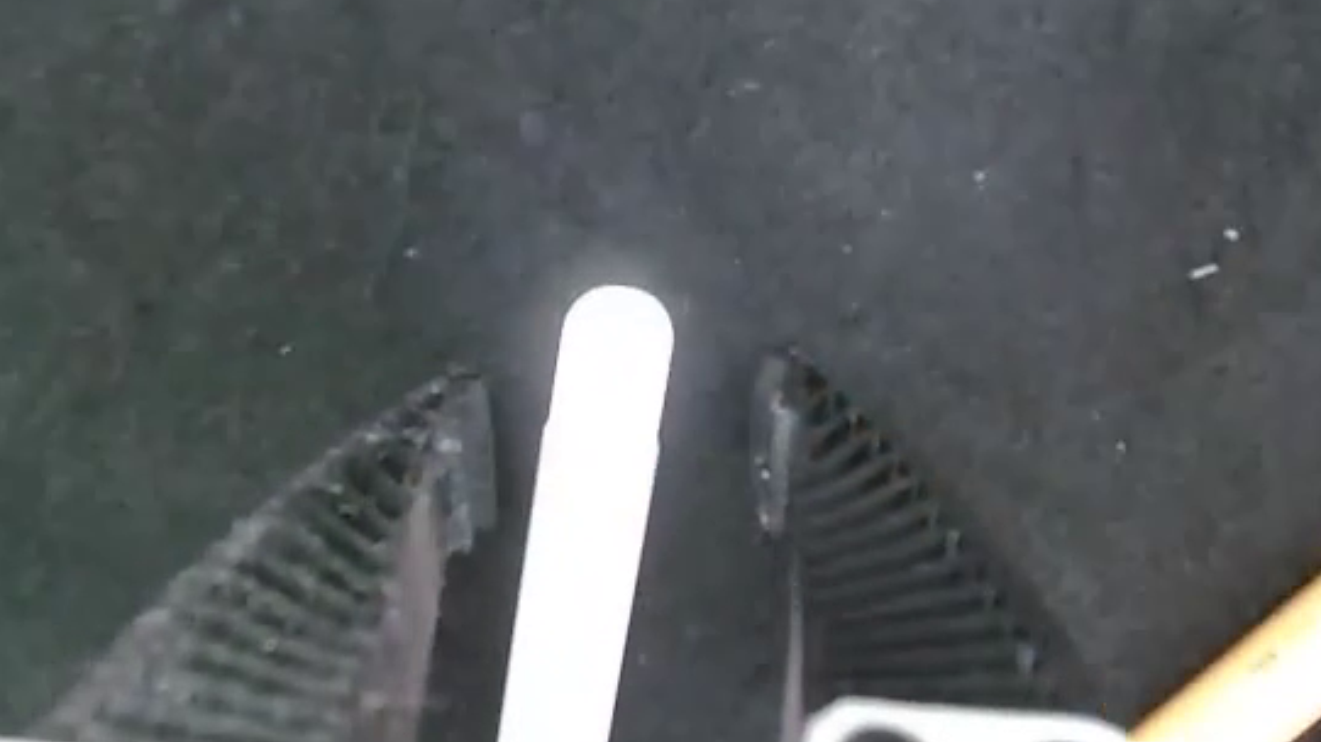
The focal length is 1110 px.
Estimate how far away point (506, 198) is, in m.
0.119
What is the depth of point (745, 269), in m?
0.122
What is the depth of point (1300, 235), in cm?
12.5
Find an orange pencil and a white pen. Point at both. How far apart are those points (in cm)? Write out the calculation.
Orange pencil: at (1258, 667), depth ~ 13.3 cm
White pen: at (594, 521), depth ~ 12.7 cm
Gap across the image ~ 8.2 cm
Depth gap = 13.3 - 12.7 = 0.6 cm
Distance = sqrt(gap across the image**2 + depth gap**2) = sqrt(8.2**2 + 0.6**2) = 8.2 cm
